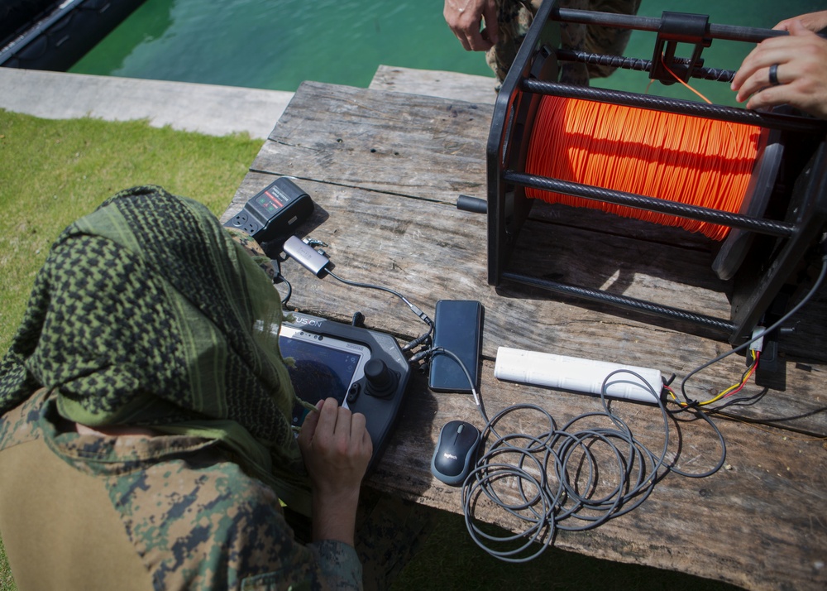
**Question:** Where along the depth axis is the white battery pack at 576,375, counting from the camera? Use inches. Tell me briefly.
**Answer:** Roughly 36.6 inches from the viewpoint.

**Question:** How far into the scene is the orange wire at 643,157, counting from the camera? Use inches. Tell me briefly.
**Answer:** About 37.0 inches from the camera.

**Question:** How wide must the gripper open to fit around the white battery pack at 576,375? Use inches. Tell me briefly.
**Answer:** Somewhere near 1.8 inches.

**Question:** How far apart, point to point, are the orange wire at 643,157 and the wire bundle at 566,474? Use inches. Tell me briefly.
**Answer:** Just about 18.0 inches.

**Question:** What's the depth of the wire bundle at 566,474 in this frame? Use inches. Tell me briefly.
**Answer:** 34.3 inches.

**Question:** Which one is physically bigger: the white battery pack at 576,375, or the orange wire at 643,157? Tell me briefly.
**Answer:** the orange wire

